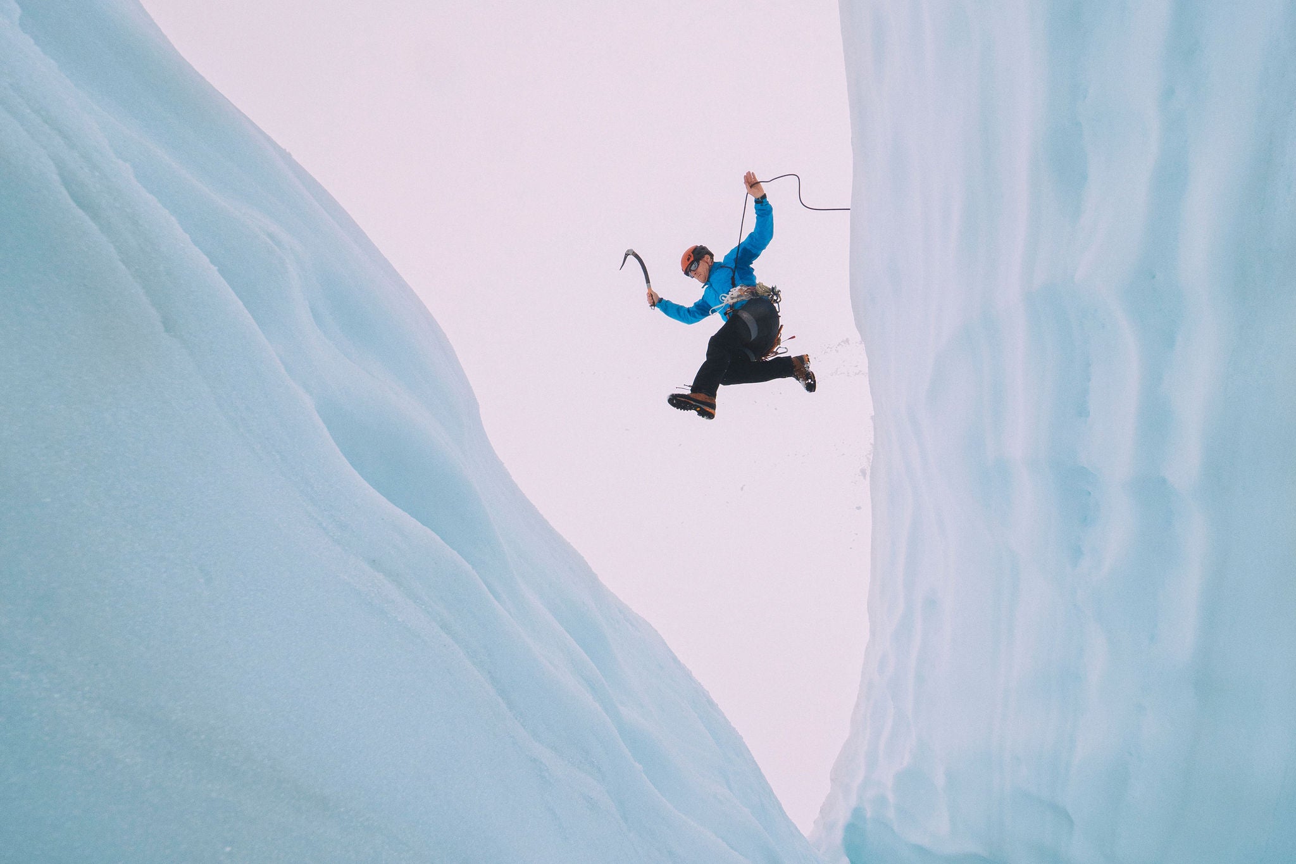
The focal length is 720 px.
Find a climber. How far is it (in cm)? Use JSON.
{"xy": [736, 314], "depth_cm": 462.9}
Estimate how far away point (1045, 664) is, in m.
3.271
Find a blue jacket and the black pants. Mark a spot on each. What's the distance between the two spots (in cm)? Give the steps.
Blue jacket: at (727, 271), depth ~ 492.2 cm
Black pants: at (743, 350), depth ~ 474.7 cm
Gap across the image ~ 56.5 cm
Depth gap = 492.2 - 474.7 = 17.5 cm
Total distance = sqrt(gap across the image**2 + depth gap**2) = sqrt(56.5**2 + 17.5**2) = 59.1 cm
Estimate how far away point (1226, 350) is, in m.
2.433
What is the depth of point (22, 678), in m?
1.476
